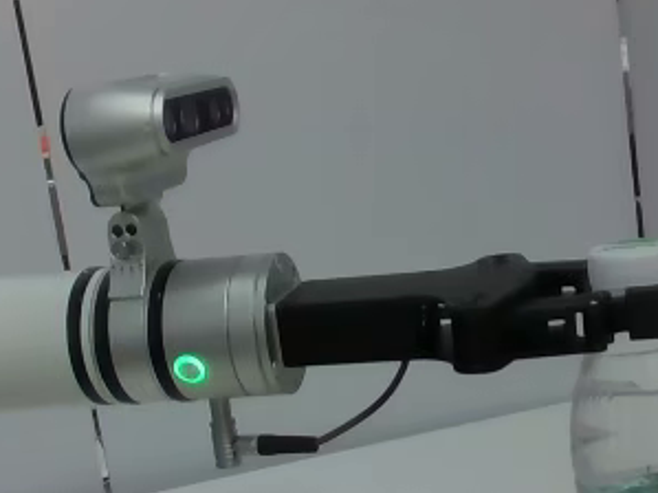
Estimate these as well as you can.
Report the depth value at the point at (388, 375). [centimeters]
94.0 centimeters
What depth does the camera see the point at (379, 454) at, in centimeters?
87.0 centimeters
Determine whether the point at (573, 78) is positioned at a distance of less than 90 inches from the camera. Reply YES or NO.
YES
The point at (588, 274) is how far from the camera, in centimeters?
50.4 centimeters
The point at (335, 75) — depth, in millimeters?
895 millimeters
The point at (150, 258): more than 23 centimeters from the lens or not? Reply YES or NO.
YES
